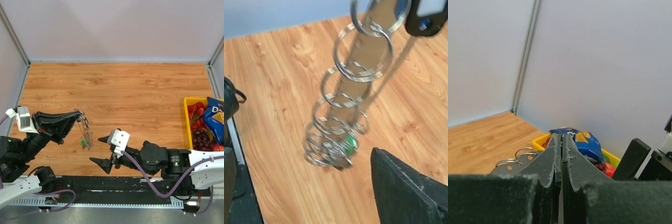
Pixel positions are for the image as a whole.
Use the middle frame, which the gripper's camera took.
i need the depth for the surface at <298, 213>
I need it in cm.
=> 43.9 cm
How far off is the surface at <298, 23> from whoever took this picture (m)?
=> 0.752 m
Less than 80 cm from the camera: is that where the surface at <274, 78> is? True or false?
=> true
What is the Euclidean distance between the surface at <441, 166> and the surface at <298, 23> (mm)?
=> 459 mm
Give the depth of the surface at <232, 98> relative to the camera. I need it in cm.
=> 39.0 cm
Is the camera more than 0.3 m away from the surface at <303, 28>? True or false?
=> true
